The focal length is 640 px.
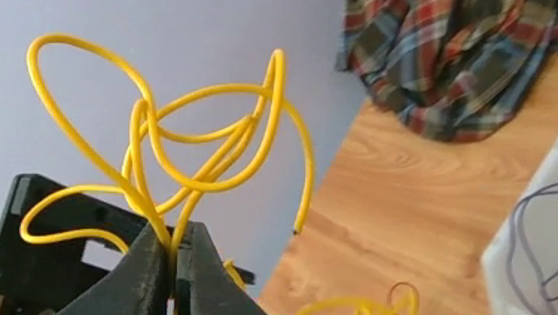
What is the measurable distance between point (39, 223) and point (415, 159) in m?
0.552

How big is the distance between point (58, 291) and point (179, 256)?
235 mm

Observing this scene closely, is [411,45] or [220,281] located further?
[411,45]

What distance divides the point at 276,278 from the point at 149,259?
0.796 meters

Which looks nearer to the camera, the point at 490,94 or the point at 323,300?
the point at 490,94

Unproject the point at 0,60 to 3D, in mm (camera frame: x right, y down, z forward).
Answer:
(-345, -121, 757)

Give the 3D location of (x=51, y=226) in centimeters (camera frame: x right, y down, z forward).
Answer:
(-11.4, 3.5, 30.9)

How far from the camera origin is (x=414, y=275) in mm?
687

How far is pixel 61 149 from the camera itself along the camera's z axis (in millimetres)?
805

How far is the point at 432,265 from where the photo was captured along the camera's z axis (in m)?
0.674

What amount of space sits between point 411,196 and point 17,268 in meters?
0.525

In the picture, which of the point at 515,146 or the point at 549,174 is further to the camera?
the point at 515,146

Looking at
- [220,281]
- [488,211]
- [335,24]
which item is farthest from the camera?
[335,24]

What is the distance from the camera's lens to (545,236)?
1.736ft

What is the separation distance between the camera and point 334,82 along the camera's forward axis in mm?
961

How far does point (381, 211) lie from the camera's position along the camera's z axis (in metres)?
0.783

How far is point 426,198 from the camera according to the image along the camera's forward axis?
2.402 ft

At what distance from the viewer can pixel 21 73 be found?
770 mm

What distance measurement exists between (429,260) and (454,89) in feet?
0.621

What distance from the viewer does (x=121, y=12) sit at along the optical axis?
81.3cm

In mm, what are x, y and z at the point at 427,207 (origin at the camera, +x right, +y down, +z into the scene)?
(160, 54, 722)

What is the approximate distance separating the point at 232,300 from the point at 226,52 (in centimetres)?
81.0

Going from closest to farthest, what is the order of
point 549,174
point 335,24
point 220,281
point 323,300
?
point 220,281, point 549,174, point 323,300, point 335,24
